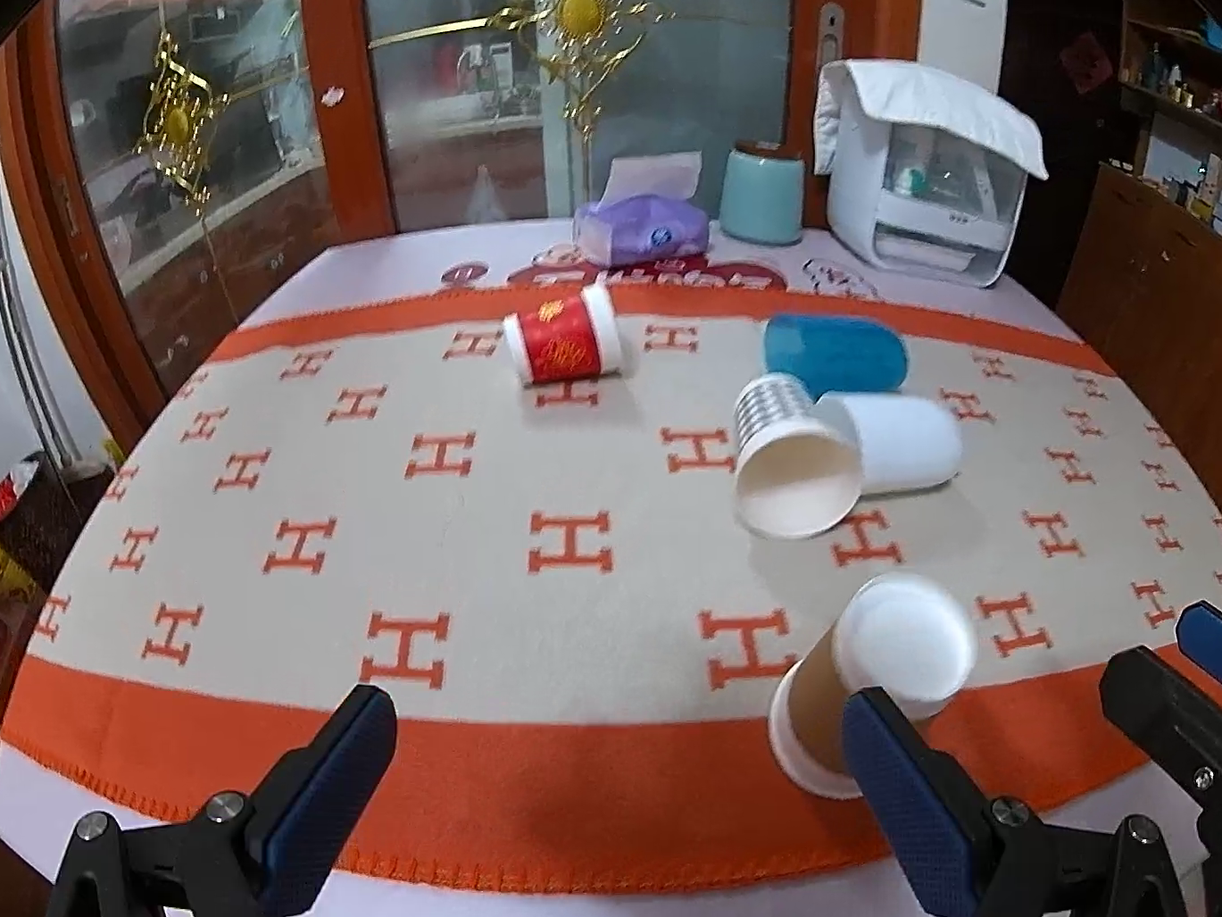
- the red cup at (x=568, y=338) real width (mm): 77
- the red cup at (x=568, y=338) vs the teal canister closest: red cup
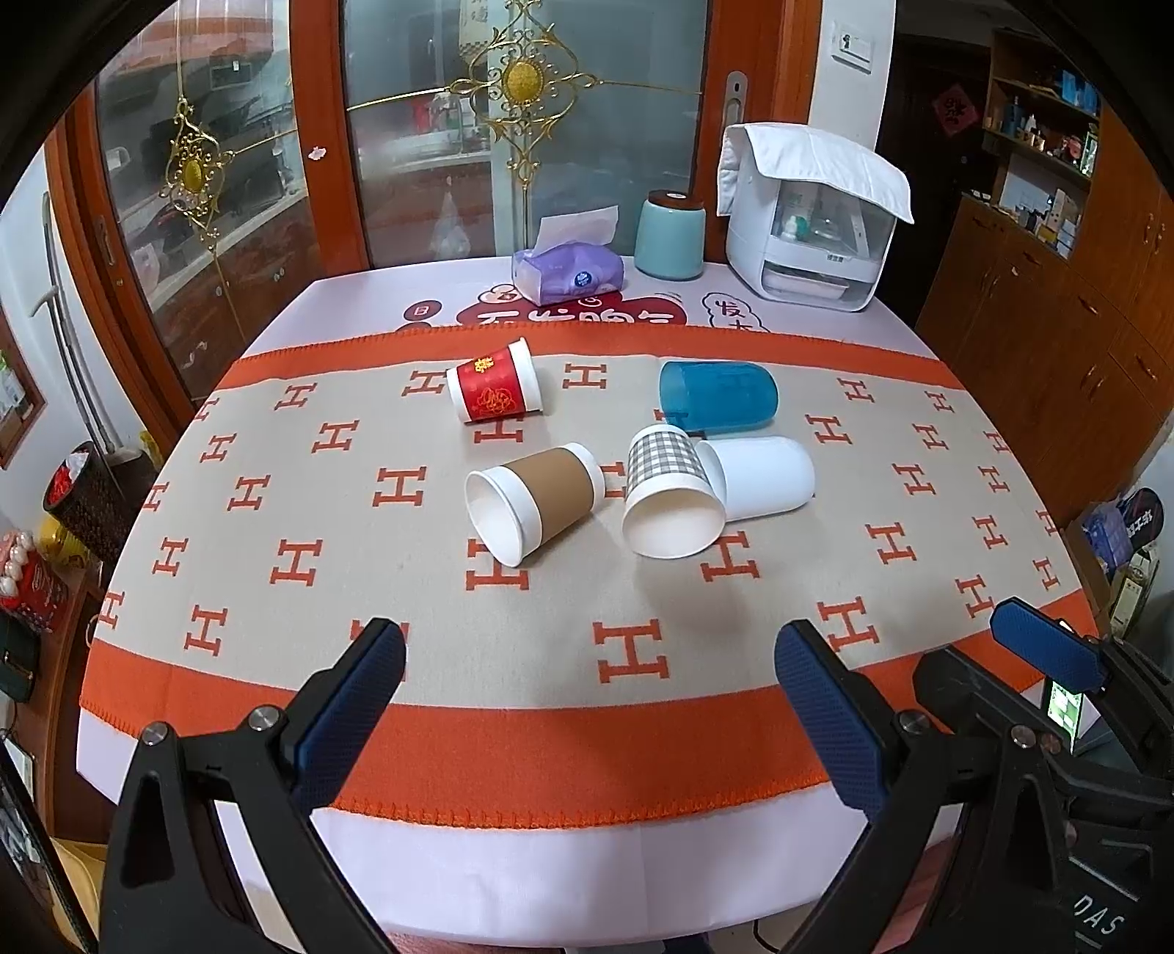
- the white cup at (x=756, y=475) vs the red paper cup at (x=495, y=385) closest: white cup
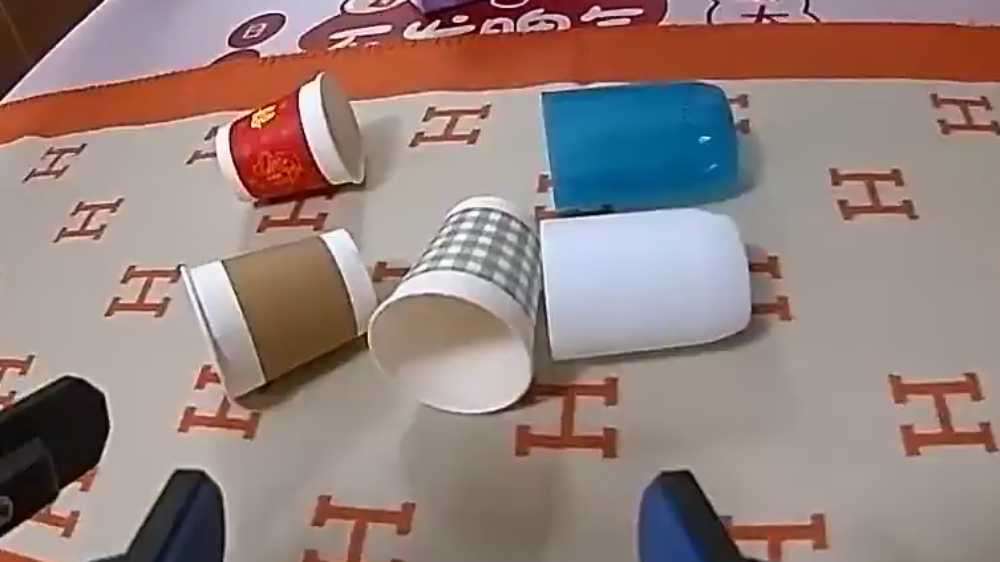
- the blue plastic cup at (x=630, y=145) vs the white plastic cup at (x=652, y=277) closest: white plastic cup
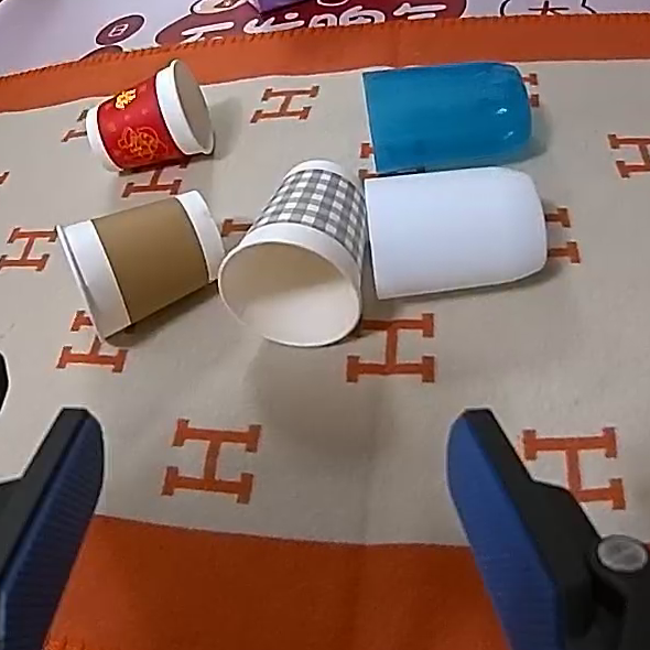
- the white plastic cup at (x=440, y=228) vs the blue plastic cup at (x=452, y=115) closest: white plastic cup
